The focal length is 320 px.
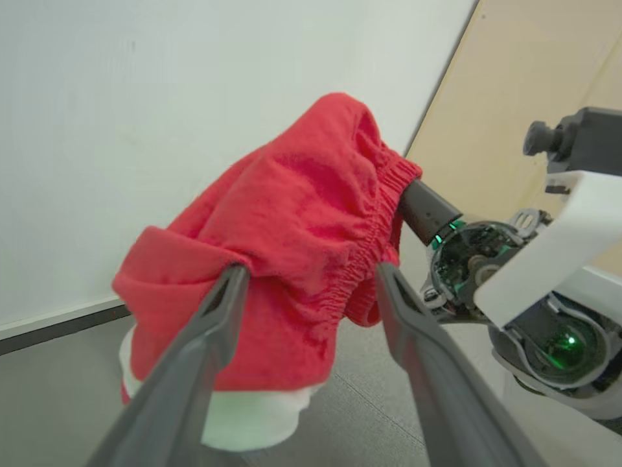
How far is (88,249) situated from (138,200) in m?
0.135

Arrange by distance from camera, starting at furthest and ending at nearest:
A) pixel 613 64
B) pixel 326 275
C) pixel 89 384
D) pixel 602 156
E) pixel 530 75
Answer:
pixel 530 75 > pixel 613 64 > pixel 89 384 > pixel 602 156 > pixel 326 275

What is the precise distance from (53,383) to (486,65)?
162.6 centimetres

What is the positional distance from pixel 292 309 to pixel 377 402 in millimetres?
336

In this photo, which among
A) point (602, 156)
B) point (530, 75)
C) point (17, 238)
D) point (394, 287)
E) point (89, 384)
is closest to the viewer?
point (394, 287)

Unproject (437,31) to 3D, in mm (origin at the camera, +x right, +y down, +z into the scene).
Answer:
(475, -758, 1202)

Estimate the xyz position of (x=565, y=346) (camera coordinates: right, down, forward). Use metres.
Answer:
(0.130, 0.058, 0.157)

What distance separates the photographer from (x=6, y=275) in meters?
0.501

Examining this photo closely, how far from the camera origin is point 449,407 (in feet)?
0.199

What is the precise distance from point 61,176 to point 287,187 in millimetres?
565

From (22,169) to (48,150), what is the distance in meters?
0.048

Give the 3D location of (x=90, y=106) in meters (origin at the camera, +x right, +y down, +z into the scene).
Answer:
(-0.356, -0.207, 0.497)

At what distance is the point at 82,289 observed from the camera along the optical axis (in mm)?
624

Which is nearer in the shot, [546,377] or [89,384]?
[546,377]

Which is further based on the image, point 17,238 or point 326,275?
point 17,238

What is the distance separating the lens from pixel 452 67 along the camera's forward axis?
130.1cm

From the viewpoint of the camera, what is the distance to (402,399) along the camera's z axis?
1.297 feet

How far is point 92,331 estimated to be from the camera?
0.694 m

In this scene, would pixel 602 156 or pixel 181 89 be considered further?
pixel 181 89

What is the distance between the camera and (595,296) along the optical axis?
0.149m

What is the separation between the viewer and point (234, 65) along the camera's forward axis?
0.666 metres

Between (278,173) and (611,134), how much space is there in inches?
6.52

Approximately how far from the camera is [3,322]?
527mm
